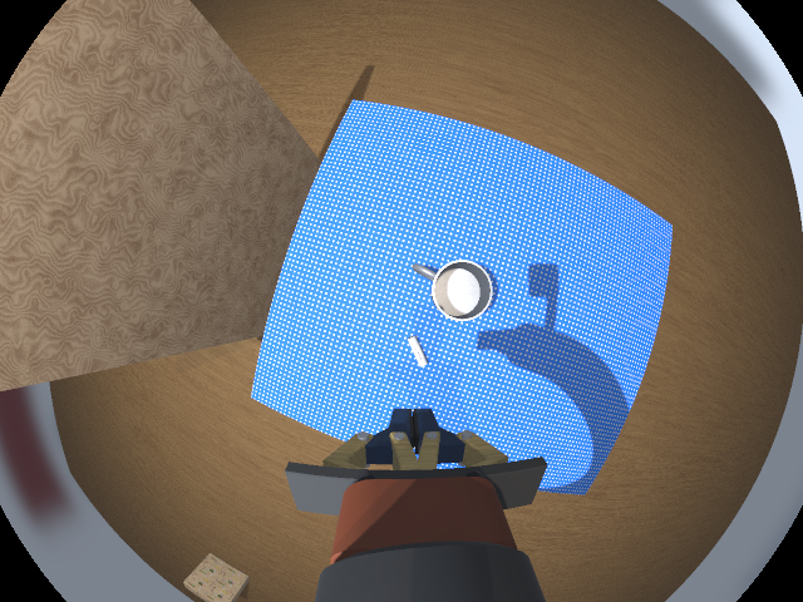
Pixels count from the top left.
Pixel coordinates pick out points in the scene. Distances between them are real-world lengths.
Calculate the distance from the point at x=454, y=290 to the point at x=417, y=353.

11.5 centimeters

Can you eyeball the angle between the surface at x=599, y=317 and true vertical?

90 deg

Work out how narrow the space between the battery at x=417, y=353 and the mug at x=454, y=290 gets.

5.4 centimeters

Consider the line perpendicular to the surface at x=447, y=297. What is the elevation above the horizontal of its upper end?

90 deg

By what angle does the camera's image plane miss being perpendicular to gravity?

5 deg

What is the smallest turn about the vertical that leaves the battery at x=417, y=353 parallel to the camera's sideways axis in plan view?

65 deg

